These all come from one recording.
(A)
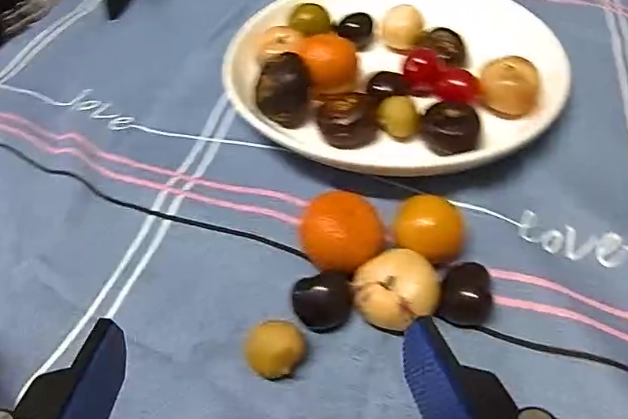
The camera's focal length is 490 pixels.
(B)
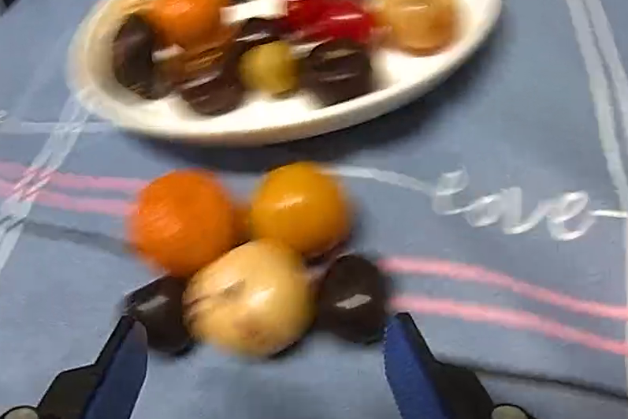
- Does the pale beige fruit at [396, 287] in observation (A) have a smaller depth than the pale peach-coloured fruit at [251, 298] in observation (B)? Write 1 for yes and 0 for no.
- 0
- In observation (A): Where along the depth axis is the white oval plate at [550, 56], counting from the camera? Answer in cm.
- 30.1 cm
